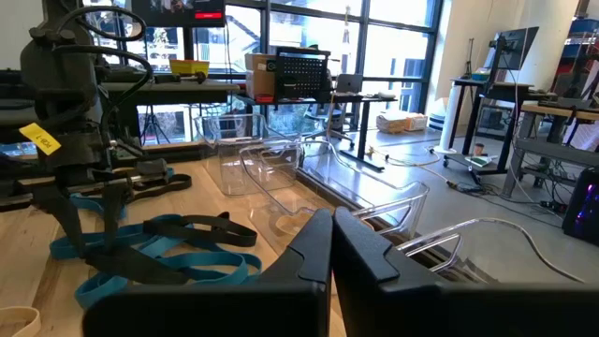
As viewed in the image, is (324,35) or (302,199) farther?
(324,35)

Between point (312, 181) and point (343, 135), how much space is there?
3.690m

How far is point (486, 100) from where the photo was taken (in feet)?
11.281

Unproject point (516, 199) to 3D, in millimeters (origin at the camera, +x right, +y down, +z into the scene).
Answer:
(1961, 287, 2796)

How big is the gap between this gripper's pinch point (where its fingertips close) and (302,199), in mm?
449

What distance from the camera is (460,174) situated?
11.007 feet

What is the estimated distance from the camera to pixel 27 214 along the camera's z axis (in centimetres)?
45.9

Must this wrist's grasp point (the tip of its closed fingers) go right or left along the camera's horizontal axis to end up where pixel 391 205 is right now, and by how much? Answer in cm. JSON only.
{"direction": "right", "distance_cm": 8.1}

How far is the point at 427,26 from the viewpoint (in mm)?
5032

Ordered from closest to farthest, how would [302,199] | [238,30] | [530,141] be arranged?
[302,199] < [530,141] < [238,30]

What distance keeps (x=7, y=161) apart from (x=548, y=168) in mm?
3694

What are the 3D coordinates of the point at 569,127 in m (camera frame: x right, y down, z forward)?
(2.518, -0.391, 2.861)

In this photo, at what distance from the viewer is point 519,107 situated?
9.501 ft

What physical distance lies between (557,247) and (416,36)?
4063 millimetres

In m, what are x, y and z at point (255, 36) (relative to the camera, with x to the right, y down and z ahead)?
(-0.607, -1.607, 3.686)

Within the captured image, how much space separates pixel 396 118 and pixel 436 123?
92.2 centimetres

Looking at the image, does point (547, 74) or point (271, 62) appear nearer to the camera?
point (271, 62)

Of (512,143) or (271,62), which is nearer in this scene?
(271,62)

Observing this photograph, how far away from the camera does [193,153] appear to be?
0.746m

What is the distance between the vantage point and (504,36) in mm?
2844

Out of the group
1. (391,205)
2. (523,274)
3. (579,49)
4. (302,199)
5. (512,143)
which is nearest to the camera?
(391,205)

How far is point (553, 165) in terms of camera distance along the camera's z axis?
115.11 inches

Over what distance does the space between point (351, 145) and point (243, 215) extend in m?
3.638

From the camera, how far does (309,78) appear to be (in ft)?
8.302

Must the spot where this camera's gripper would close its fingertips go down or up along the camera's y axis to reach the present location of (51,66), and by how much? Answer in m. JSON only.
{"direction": "up", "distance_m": 0.121}

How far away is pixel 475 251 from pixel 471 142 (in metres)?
2.069

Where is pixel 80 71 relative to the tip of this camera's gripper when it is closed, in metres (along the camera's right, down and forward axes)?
(-0.244, -0.120, 0.204)
